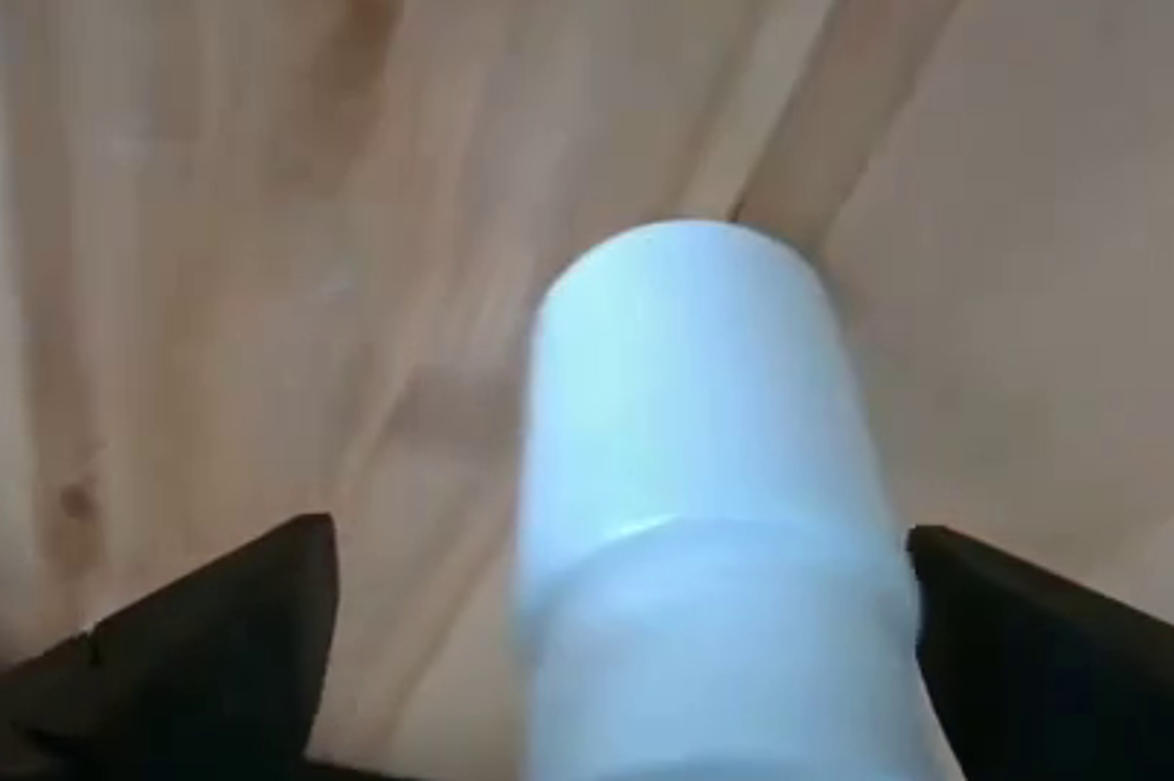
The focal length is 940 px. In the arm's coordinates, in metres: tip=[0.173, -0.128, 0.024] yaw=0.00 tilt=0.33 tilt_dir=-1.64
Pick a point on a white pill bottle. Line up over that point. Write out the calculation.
White pill bottle: pixel (695, 463)
Where the gripper would land: (624, 371)
Offset right in the picture ≈ 0.004 m
Offset up in the picture ≈ 0.024 m, after correcting for the viewing angle (in raw pixels, the point is below the landing spot)
Picture right, in the arm's axes = (cos(yaw), sin(yaw)) = (cos(0.00), sin(0.00)) = (1.000, 0.000)
Picture up, in the arm's axes = (-sin(yaw), cos(yaw)) = (0.000, 1.000)
Move = offset right × picture right + offset up × picture up = 0.004 × (1.000, 0.000) + 0.024 × (0.000, 1.000) = (0.004, 0.024) m
New position = tip + move = (0.173, -0.128) + (0.004, 0.024) = (0.177, -0.104) m
Length of the move = √(0.004² + 0.024²) = 0.024 m
Lined up before moving (within 0.02 m)? 0.024 ≥ 0.02, so no
